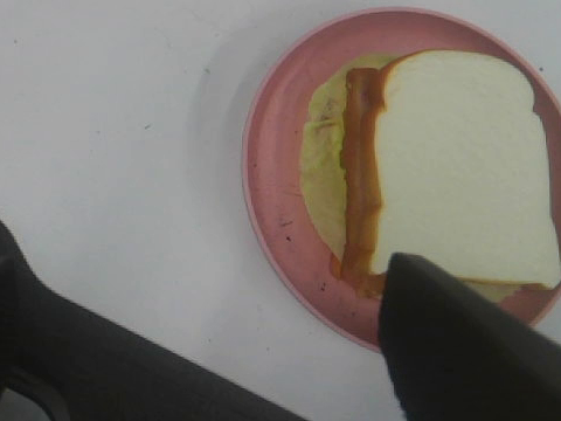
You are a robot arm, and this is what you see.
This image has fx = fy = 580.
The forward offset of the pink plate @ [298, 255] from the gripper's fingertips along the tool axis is twenty centimetres.
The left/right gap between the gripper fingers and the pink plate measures six centimetres right.
